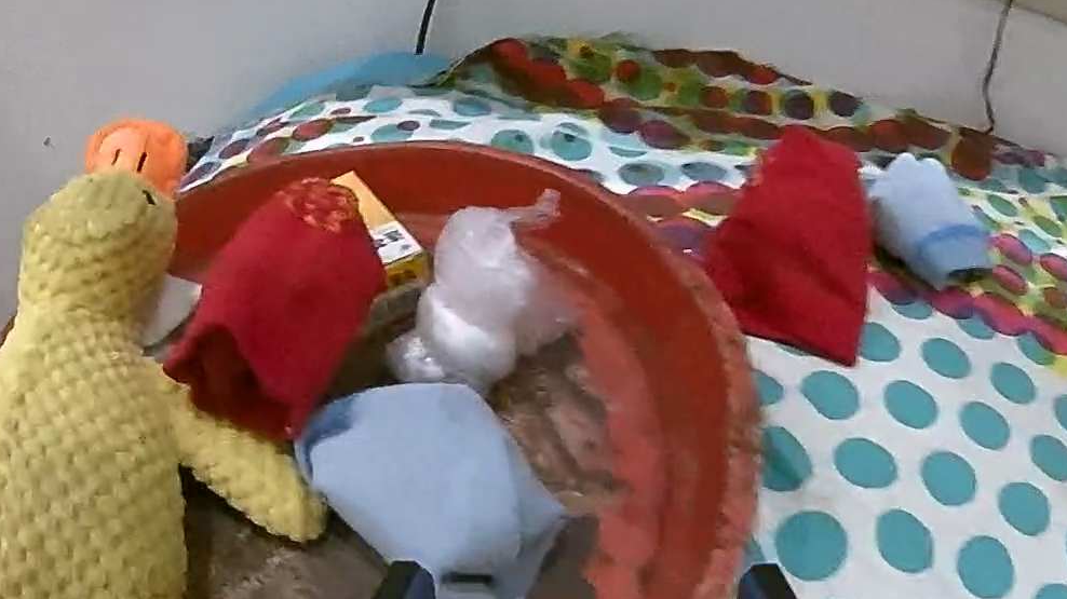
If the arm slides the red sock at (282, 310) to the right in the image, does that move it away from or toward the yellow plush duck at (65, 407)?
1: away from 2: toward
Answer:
1
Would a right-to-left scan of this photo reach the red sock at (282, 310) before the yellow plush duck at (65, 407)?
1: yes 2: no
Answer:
1
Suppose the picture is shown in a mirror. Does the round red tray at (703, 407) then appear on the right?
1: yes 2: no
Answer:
2
